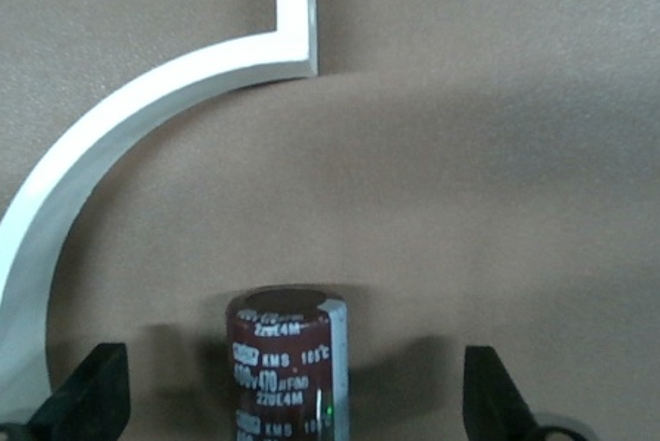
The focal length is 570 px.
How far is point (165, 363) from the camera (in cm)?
16.0
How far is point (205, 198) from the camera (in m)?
0.16
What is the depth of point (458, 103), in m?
0.15
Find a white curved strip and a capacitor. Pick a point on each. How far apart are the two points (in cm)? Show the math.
White curved strip: pixel (8, 372), depth ~ 14.2 cm
Capacitor: pixel (286, 332), depth ~ 13.0 cm
Difference in the image plane ~ 7.2 cm
Depth difference = 14.2 - 13.0 = 1.2 cm
Distance = sqrt(difference in the image plane**2 + depth difference**2) = sqrt(7.2**2 + 1.2**2) = 7.3 cm
